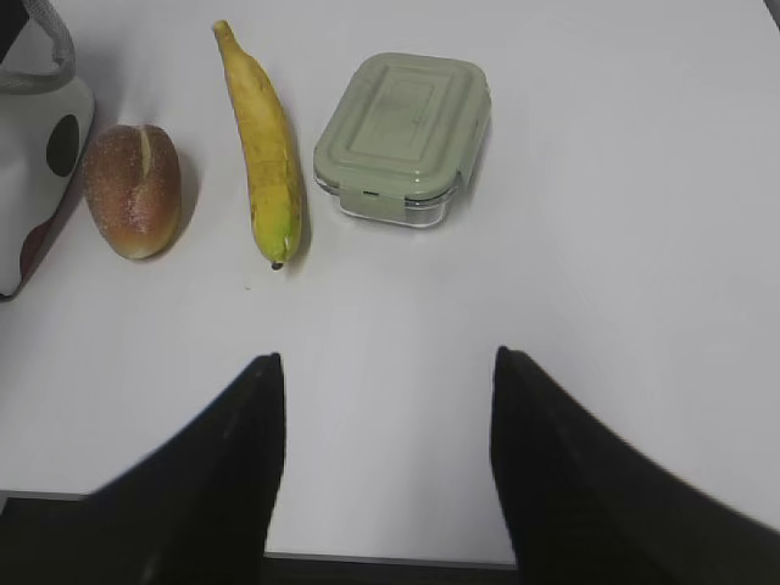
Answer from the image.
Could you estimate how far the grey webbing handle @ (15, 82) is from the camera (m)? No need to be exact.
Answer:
0.38 m.
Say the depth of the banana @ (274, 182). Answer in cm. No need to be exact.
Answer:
43 cm.
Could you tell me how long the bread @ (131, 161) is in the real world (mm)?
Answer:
99 mm.
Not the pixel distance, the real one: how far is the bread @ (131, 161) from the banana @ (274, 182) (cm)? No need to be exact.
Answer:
10 cm.
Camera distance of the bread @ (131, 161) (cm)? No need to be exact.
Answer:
42 cm.
